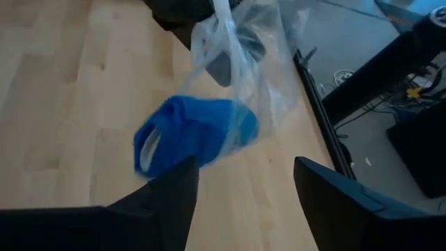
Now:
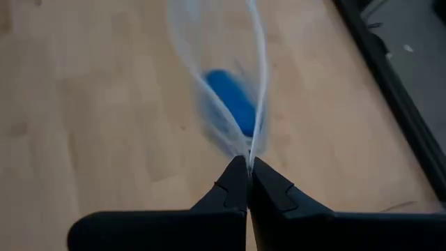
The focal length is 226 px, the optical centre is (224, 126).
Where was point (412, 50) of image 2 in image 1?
[370, 164]
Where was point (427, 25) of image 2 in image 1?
[382, 146]
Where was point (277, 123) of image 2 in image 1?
[265, 208]
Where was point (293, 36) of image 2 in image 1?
[286, 140]
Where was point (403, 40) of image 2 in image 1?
[365, 154]
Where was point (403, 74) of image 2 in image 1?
[363, 183]
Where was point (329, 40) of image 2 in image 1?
[312, 149]
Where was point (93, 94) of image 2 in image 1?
[123, 147]
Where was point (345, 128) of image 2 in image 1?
hidden
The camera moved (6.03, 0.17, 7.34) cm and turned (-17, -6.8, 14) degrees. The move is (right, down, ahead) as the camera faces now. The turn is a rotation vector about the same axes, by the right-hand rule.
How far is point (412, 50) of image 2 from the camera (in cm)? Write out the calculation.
In image 1: (370, 164)
Lens distortion: small
Without the rotation = (370, 164) rotated by (17, 6.8, -14) degrees = (412, 53)
Disparity in y = 53 - 50 = 3 px, too small to triangulate
Estimated depth ≈ 146.0 cm
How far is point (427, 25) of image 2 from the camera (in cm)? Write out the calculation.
In image 1: (382, 146)
Lens distortion: small
Without the rotation = (382, 146) rotated by (17, 6.8, -14) degrees = (426, 28)
Disparity in y = 28 - 25 = 3 px, too small to triangulate
Estimated depth ≈ 153.8 cm
